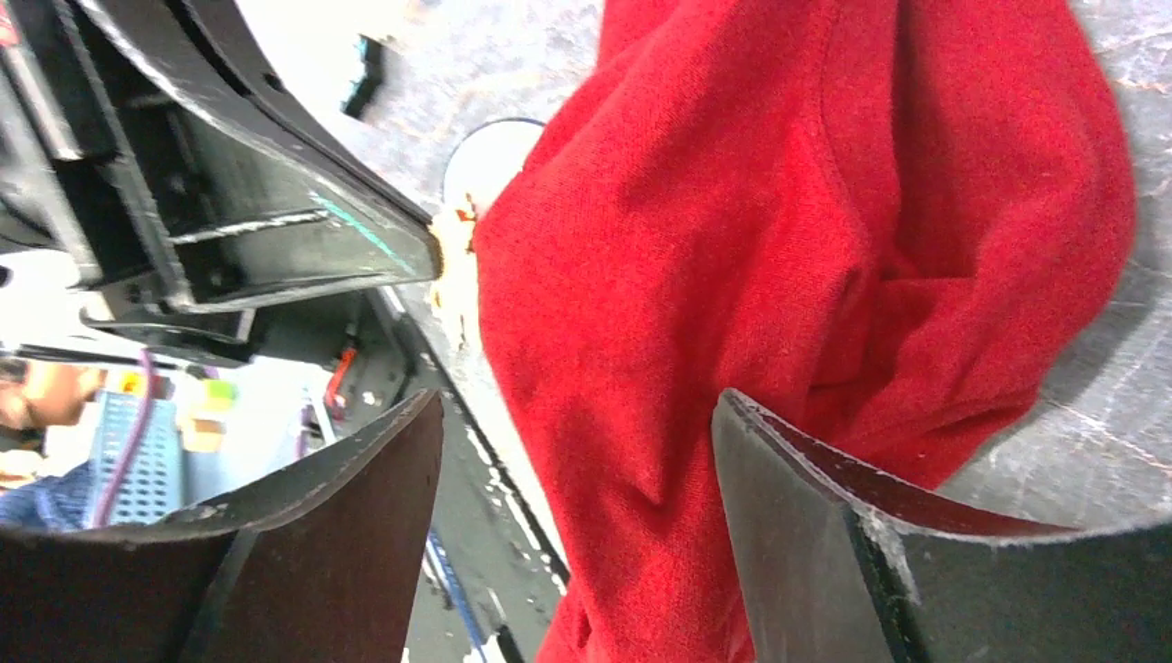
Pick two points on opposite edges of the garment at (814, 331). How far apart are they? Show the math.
Real size ≈ 14.2 cm
Opposite edges: (481, 331), (1077, 331)
Apparent size = 1077 − 481 = 596 px
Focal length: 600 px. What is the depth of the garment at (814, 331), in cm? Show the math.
Distance = focal length × real size / apparent size = 600 × 14.2 / 596 = 14.3 cm
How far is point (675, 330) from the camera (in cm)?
14.4
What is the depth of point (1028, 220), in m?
0.137
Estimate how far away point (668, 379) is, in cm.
14.5
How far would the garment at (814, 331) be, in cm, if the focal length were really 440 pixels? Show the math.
Distance = focal length × real size / apparent size = 440 × 14.2 / 596 = 10.5 cm
